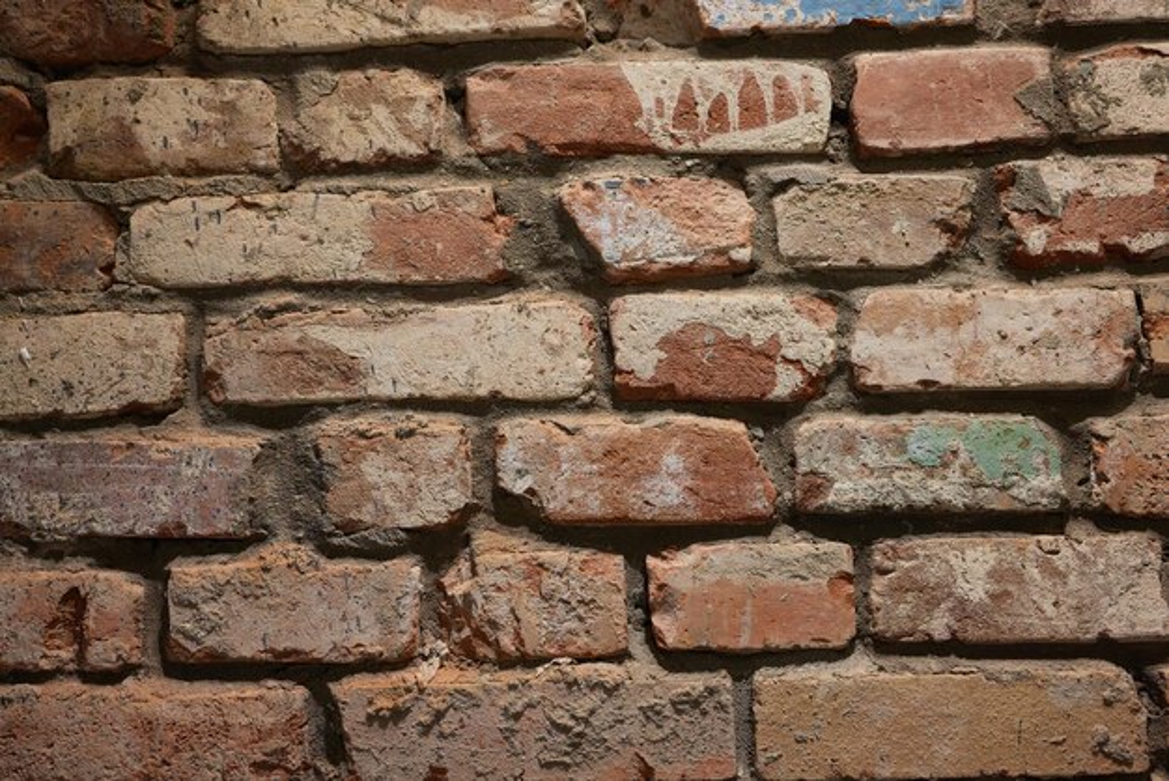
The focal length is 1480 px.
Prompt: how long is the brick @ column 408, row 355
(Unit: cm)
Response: 24.8 centimetres

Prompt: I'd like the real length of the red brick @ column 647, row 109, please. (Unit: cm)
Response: 23.7 centimetres

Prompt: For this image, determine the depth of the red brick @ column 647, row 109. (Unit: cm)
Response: 96.8 centimetres

